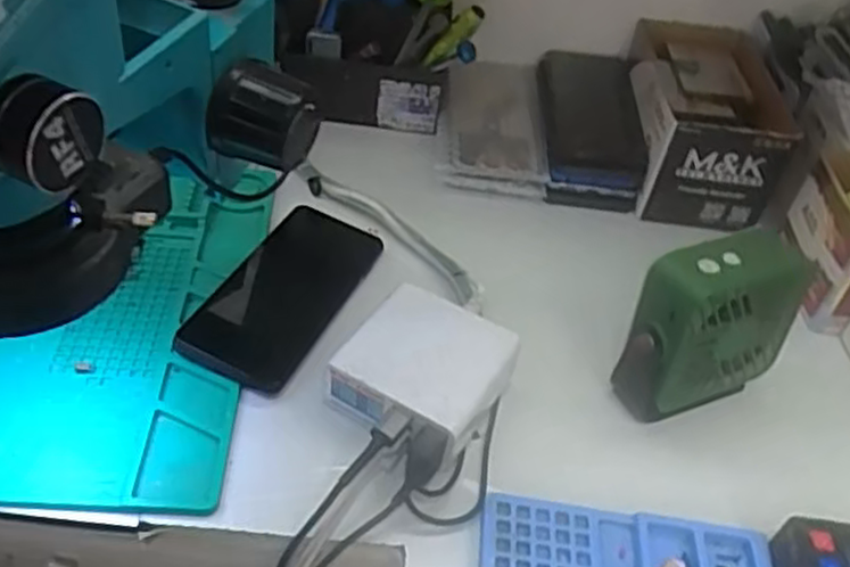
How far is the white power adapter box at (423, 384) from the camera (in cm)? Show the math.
Edge pixels: (339, 348), (482, 431)
True size ≈ 9.7 cm
Size in the image = √((482 - 339)² + (431 - 348)²) = 165 px
Focal length ≈ 800 px
Depth = focal length × true size / size in the image = 800 × 9.7 / 165 = 47.0 cm
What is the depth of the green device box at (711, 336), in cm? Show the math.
Edge pixels: (748, 229), (658, 421)
True size ≈ 12.7 cm
Size in the image = √((748 - 658)² + (421 - 229)²) = 212 px
Depth = focal length × true size / size in the image = 800 × 12.7 / 212 = 47.9 cm
